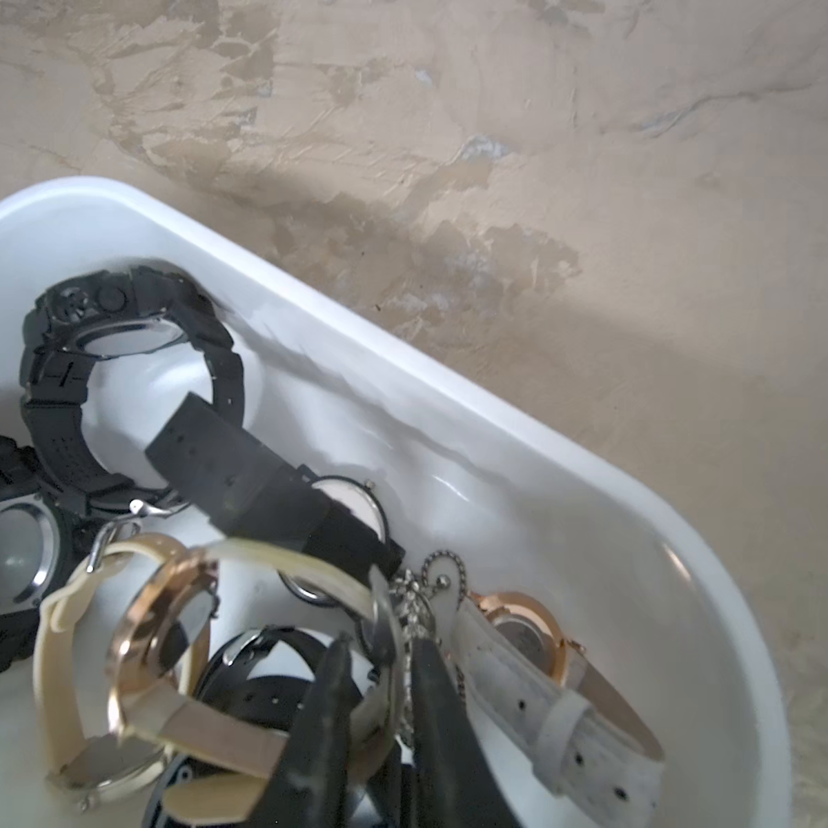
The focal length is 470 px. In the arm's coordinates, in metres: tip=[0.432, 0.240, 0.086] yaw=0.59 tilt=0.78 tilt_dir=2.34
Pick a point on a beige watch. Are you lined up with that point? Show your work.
Beige watch: pixel (101, 769)
Where the gripper would land if lowered straight down: (388, 670)
Error right in the image ≈ -0.096 m
Error up in the image ≈ -0.038 m
Image right, in the arm's axes = (cos(yaw), sin(yaw)) = (cos(0.59), sin(0.59)) = (0.831, 0.556)
Image up, in the arm's axes = (-sin(yaw), cos(yaw)) = (-0.556, 0.831)
Move = error right × image right + error up × image up = -0.096 × (0.831, 0.556) + (-0.038) × (-0.556, 0.831) = (-0.059, -0.085) m
Target = tip + move = (0.432, 0.240) + (-0.059, -0.085) = (0.373, 0.155) m
Distance to move = √((-0.059)² + (-0.085)²) = 0.103 m
Lined up (within 0.02 m)? 0.103 ≥ 0.02, so no
